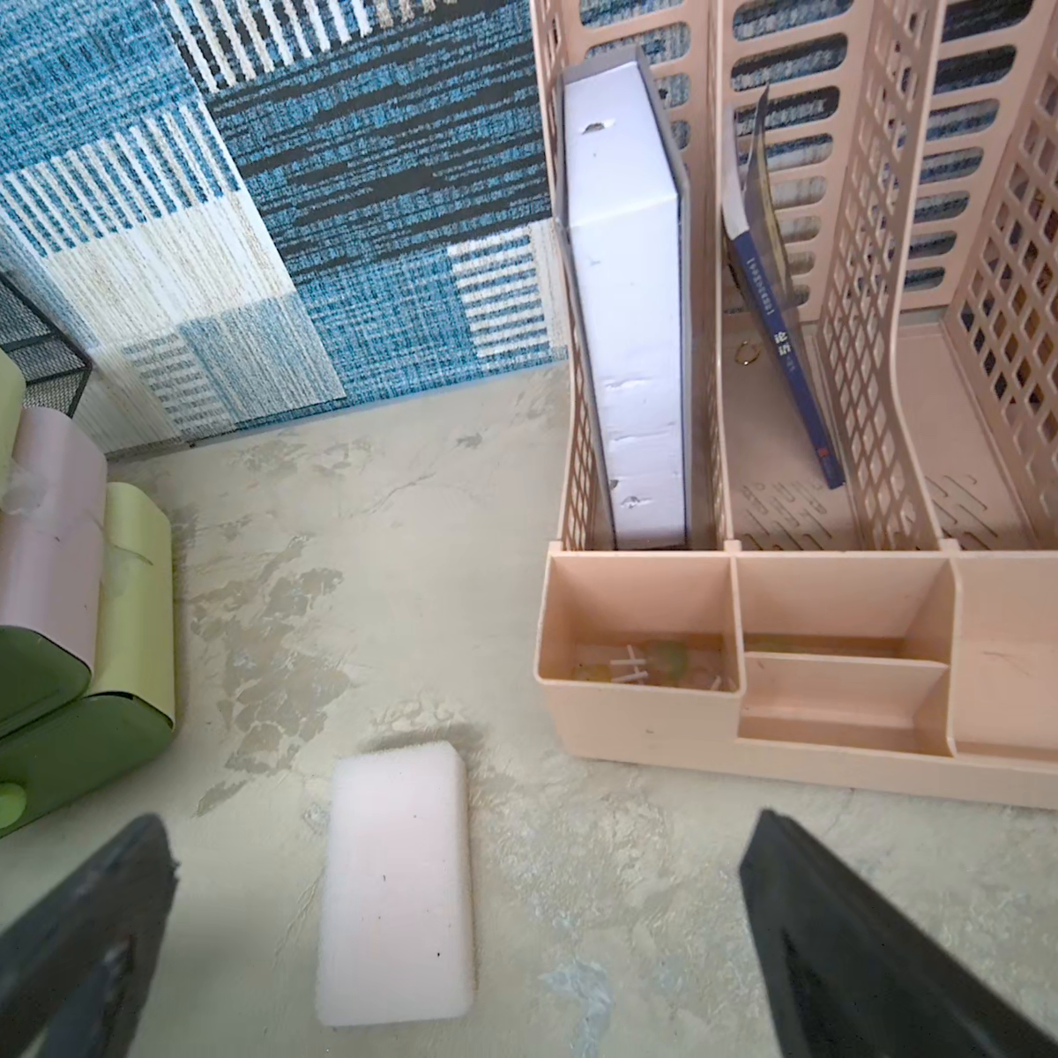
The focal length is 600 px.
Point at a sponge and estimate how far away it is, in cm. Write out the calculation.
Pixel: (398, 857)
Endpoints: (323, 886), (469, 880)
Apparent span = √((469 − 323)² + (886 − 880)²) = 146 px
Physical span ≈ 7.5 cm
Depth = focal length × physical span / apparent span = 600 × 7.5 / 146 = 30.8 cm
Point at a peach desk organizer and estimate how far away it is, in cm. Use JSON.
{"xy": [986, 626], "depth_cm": 26.4}
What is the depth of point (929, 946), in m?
0.069
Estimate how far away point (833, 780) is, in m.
0.278
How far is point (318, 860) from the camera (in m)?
0.333
